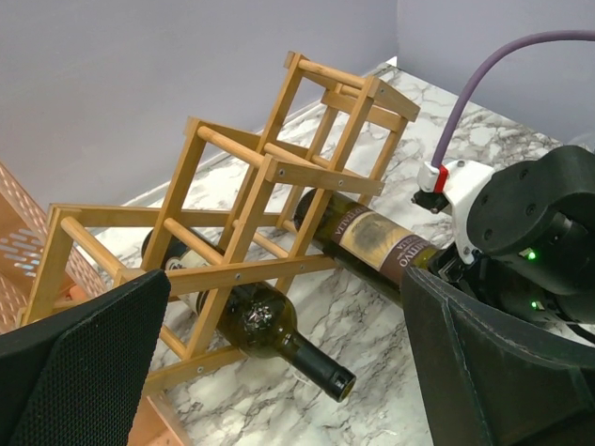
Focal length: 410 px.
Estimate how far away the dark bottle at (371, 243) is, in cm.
44.8
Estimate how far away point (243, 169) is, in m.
0.718
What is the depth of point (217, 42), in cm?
64.3
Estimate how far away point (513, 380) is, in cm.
7.3
